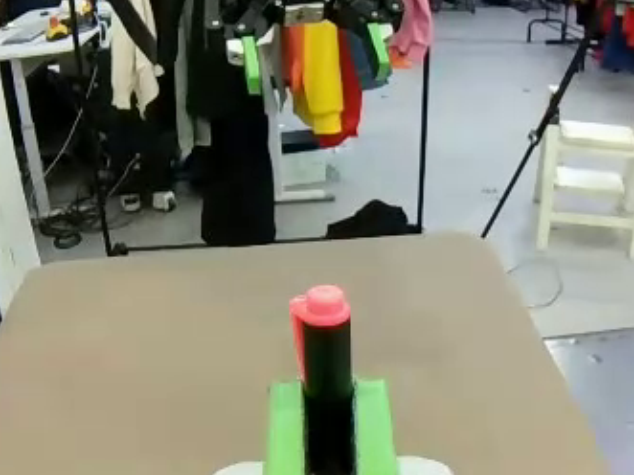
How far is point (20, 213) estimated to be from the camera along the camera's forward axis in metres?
2.17

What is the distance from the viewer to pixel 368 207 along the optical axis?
228.8cm

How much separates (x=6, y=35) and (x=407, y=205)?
200.6cm

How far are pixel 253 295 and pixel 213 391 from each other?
6.49 inches

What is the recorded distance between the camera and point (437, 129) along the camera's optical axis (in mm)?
3803

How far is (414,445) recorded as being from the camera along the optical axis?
0.58 metres

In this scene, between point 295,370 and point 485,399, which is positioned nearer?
point 485,399

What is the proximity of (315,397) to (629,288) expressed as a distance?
254.7 cm

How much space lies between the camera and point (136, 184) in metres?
3.07

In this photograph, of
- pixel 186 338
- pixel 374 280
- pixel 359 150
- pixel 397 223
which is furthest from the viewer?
pixel 359 150

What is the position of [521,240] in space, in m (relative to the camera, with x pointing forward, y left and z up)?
(2.721, -0.826, -0.012)

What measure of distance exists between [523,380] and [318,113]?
126.3 centimetres

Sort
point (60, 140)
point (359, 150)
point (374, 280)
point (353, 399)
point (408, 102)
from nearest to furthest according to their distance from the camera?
point (353, 399) < point (374, 280) < point (60, 140) < point (359, 150) < point (408, 102)

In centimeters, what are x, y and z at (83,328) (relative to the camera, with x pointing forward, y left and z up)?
(75.0, 26.3, -10.3)

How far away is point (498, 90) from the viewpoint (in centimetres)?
441.2

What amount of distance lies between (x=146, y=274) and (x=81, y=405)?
0.782ft

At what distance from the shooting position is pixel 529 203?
9.799 feet

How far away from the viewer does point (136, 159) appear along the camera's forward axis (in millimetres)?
3022

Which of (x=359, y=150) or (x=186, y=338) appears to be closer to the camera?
(x=186, y=338)

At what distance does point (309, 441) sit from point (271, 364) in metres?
0.56

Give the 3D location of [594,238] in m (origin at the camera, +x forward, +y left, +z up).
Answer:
(2.717, -1.147, -0.005)

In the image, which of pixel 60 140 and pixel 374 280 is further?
pixel 60 140

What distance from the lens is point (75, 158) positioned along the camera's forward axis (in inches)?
137.51
